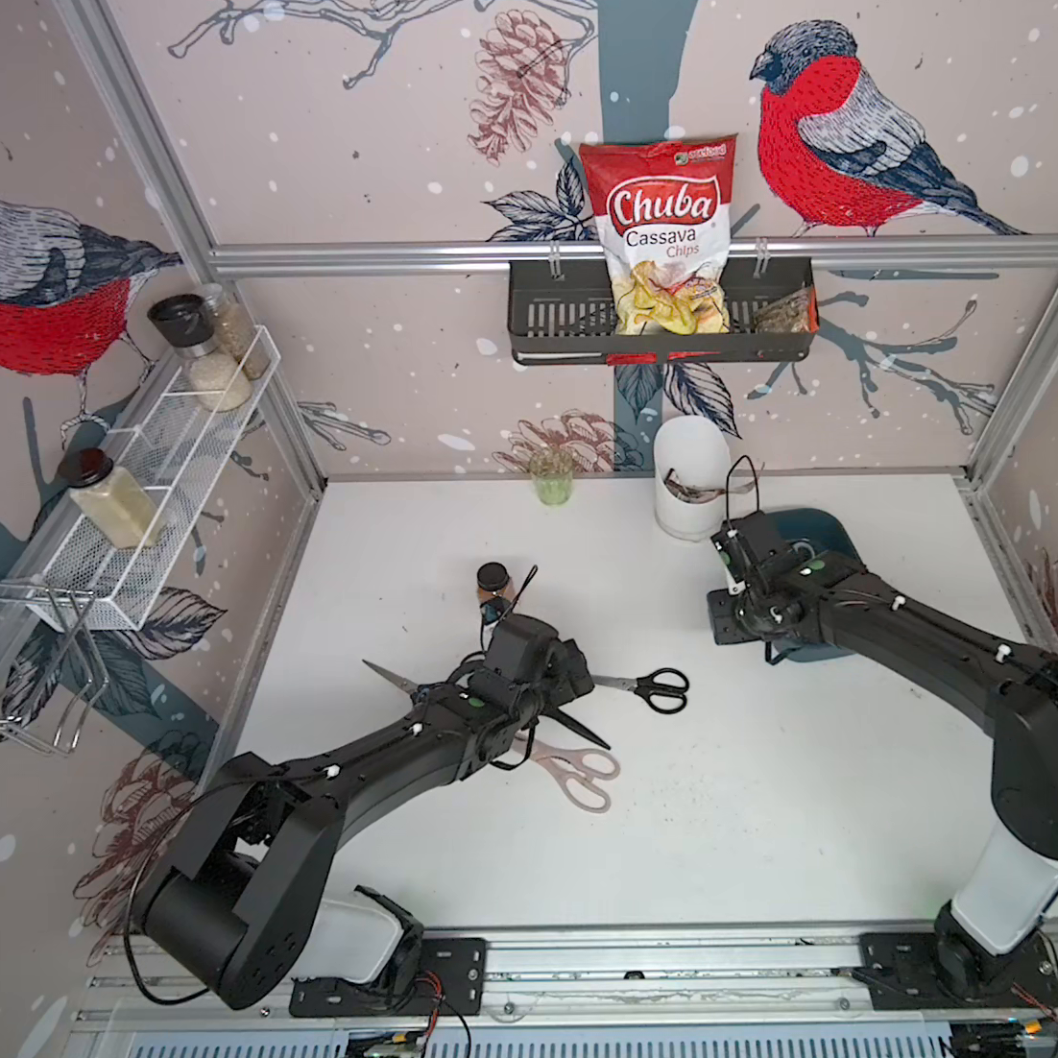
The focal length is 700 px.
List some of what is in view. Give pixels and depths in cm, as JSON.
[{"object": "pink kitchen scissors", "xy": [578, 773], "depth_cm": 89.4}, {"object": "black scissors", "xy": [664, 687], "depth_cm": 96.5}, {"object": "glass jar behind on shelf", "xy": [251, 353], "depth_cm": 88.0}, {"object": "black-lid spice jar on shelf", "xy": [216, 381], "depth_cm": 84.0}, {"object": "circuit board with wires", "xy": [441, 1050], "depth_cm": 71.1}, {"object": "green glass cup", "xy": [552, 491], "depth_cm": 114.7}]
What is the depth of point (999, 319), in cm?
107.8
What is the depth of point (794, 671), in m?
0.99
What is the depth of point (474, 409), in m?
1.19
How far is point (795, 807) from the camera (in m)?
0.87
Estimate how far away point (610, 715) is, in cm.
94.0
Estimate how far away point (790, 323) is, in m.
0.89
